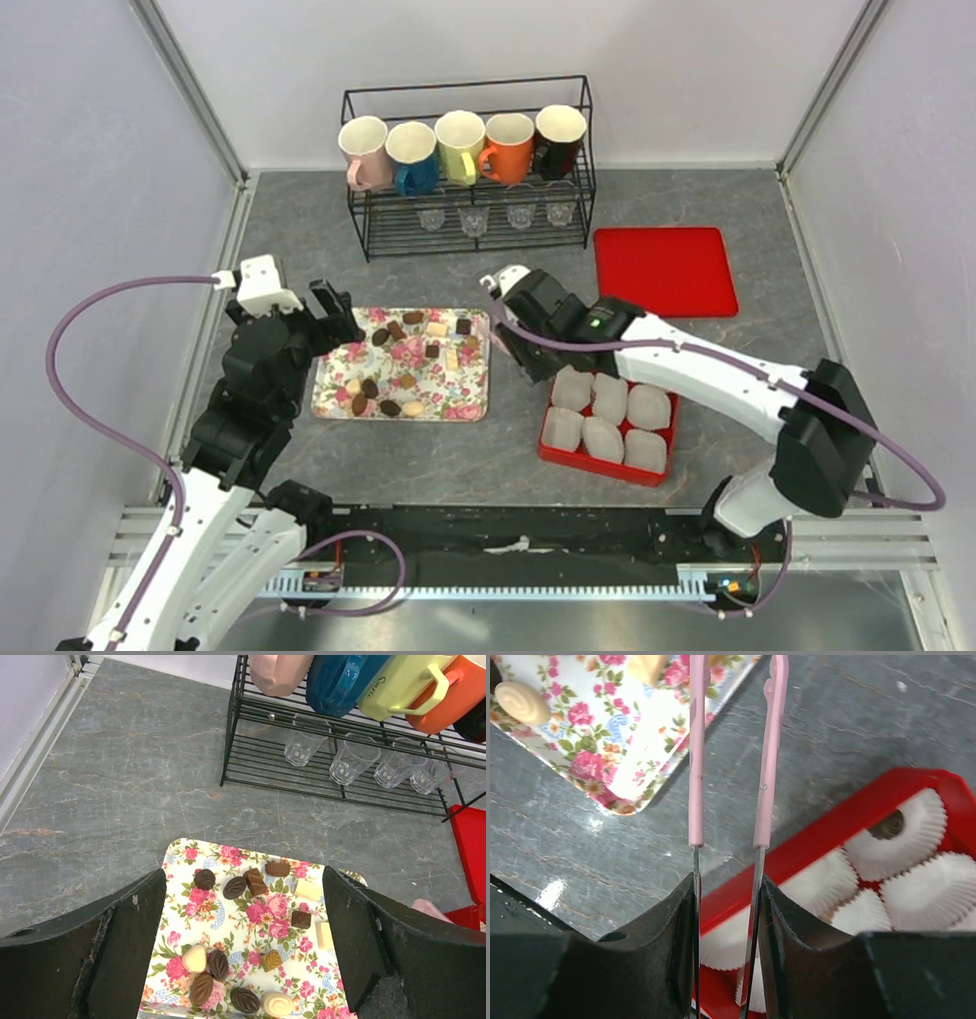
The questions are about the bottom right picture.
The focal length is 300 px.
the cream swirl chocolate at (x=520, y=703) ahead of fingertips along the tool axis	14.1 centimetres
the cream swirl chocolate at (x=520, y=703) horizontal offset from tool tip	Left by 15.7 centimetres
